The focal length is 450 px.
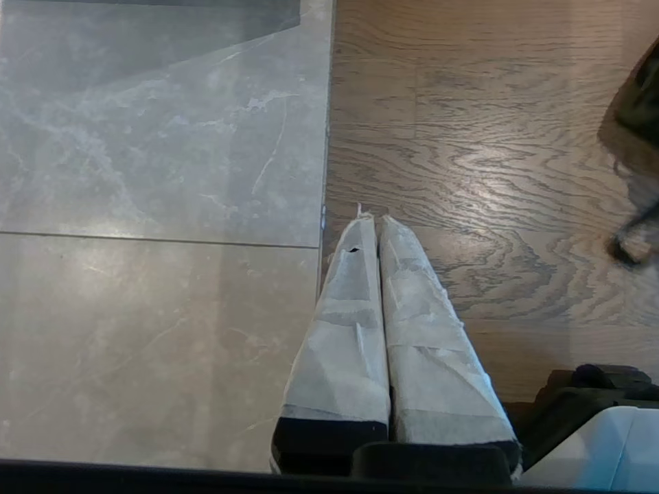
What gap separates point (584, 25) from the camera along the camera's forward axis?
62.4 centimetres

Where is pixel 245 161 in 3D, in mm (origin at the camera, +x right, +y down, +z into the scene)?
(-115, -120, 617)

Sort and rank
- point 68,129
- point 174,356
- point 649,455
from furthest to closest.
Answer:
point 68,129 > point 174,356 > point 649,455

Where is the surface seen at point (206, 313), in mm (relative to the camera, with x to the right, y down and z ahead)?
(-162, 89, 588)

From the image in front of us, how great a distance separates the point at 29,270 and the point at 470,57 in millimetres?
689

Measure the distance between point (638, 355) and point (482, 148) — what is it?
349mm

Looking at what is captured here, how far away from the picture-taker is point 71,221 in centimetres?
61.1

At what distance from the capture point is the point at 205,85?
2.076 feet

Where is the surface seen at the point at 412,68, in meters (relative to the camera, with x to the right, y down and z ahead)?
(0.122, -0.257, 0.627)

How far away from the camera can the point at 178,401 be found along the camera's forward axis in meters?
0.575

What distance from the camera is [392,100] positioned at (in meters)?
0.622

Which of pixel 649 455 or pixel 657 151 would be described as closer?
pixel 649 455

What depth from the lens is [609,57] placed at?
0.617 m

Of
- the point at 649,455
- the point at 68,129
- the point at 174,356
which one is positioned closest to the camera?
the point at 649,455

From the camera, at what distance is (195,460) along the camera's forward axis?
56.4 cm

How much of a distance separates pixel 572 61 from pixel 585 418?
0.513 metres

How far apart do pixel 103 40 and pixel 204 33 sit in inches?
5.89

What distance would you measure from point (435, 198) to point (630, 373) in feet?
1.016

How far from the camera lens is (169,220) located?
0.606 metres

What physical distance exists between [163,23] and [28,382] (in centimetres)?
54.0

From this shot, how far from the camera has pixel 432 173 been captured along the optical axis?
60.8 centimetres

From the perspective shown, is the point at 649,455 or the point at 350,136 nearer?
the point at 649,455

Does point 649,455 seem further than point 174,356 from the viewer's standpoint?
No
